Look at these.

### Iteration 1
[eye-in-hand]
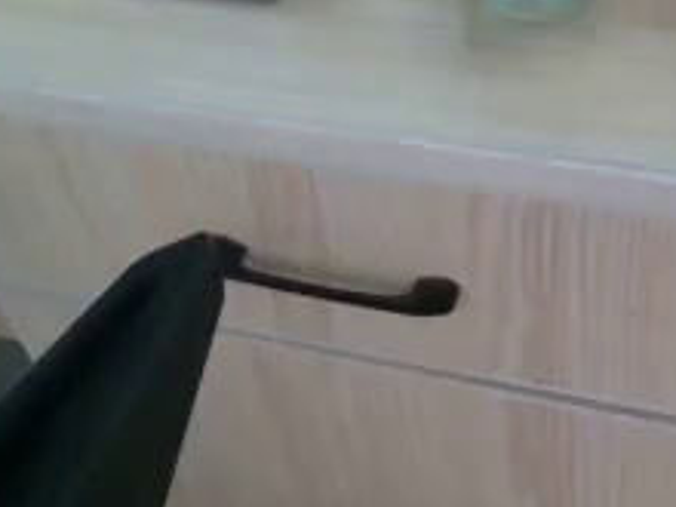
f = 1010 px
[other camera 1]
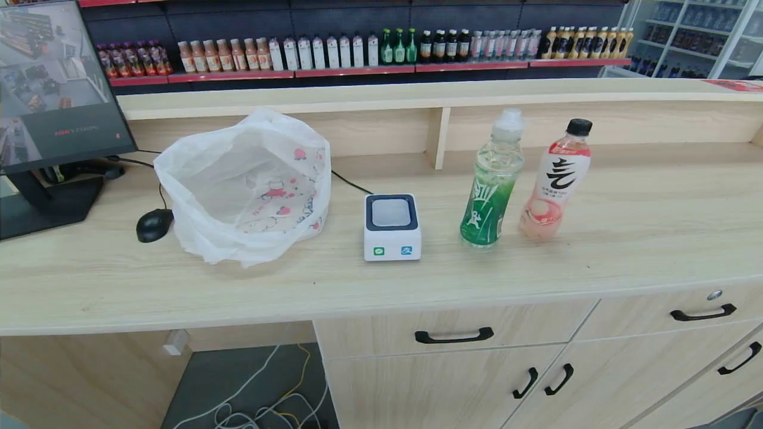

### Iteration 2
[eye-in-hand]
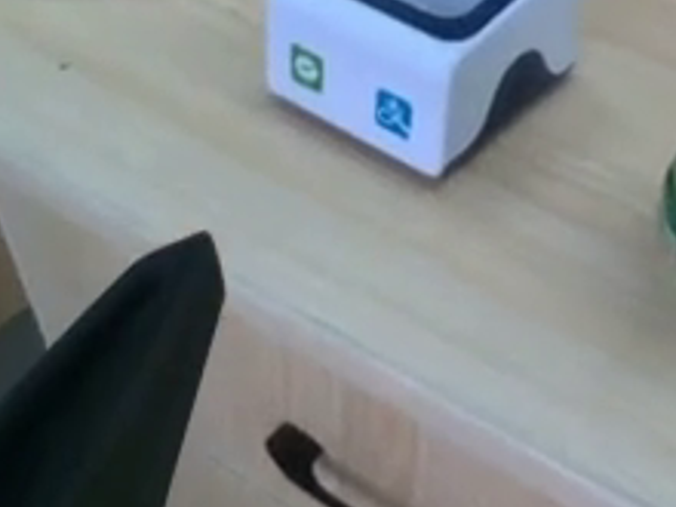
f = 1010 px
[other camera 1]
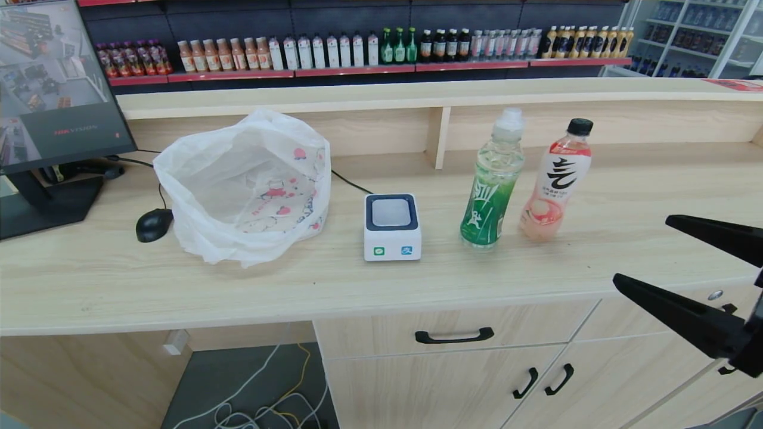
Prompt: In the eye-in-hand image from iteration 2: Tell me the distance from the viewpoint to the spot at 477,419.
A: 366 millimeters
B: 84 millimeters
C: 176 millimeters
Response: A: 366 millimeters

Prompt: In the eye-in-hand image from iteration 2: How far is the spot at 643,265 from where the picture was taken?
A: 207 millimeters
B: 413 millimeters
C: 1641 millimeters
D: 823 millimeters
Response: B: 413 millimeters

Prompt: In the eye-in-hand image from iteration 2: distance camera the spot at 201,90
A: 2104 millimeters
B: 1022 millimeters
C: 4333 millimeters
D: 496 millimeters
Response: D: 496 millimeters

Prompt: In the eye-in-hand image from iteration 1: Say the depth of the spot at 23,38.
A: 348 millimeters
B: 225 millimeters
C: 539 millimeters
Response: C: 539 millimeters

